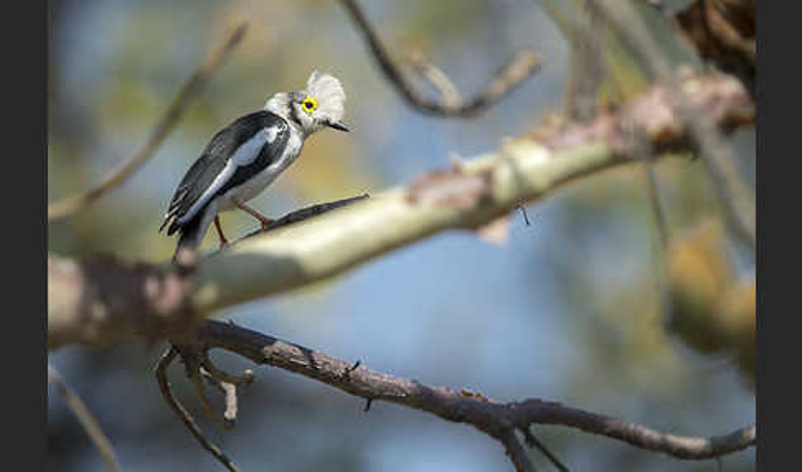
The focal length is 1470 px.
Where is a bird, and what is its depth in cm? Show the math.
Pixel: (251, 159)
Endpoints: (167, 233), (337, 80)
Apparent size = sqrt((337 - 167)^2 + (233 - 80)^2) = 229 px
Actual size ≈ 18.0 cm
Depth = focal length * actual size / apparent size = 1470 * 18.0 / 229 = 115.5 cm
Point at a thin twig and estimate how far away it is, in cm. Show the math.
Pixel: (461, 400)
Endpoints: (198, 340), (753, 444)
Apparent size = sqrt((753 - 198)^2 + (444 - 340)^2) = 565 px
Actual size ≈ 40.7 cm
Depth = focal length * actual size / apparent size = 1470 * 40.7 / 565 = 105.9 cm
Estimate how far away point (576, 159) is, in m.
0.787
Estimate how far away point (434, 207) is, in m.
0.770
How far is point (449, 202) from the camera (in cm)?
77.1
